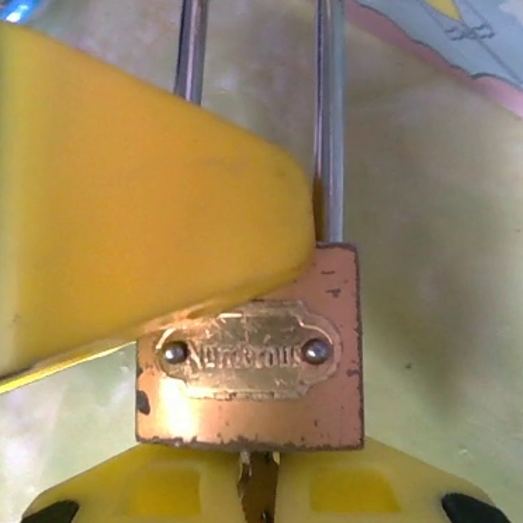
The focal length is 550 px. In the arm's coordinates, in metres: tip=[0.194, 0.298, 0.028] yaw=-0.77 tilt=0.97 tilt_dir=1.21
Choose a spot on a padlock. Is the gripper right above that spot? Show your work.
Padlock: at (248, 362)
Where the gripper would land: (260, 437)
Offset right in the picture ≈ 0.014 m (as if seen from straight overhead; perspective puts the point's pixel left of the landing spot)
Offset up in the picture ≈ 0.007 m
Picture right, in the arm's axes = (cos(yaw), sin(yaw)) = (cos(-0.77), sin(-0.77)) = (0.718, -0.696)
Picture up, in the arm's axes = (-sin(yaw), cos(yaw)) = (0.696, 0.718)
Move = offset right * picture right + offset up * picture up = 0.014 * (0.718, -0.696) + 0.007 * (0.696, 0.718) = (0.015, -0.005) m
Goal = tip + move = (0.194, 0.298) + (0.015, -0.005) = (0.209, 0.293) m
Length of the move = sqrt(0.015^2 + (-0.005)^2) = 0.016 m
Lined up (within 0.02 m)? 0.016 < 0.02, so yes
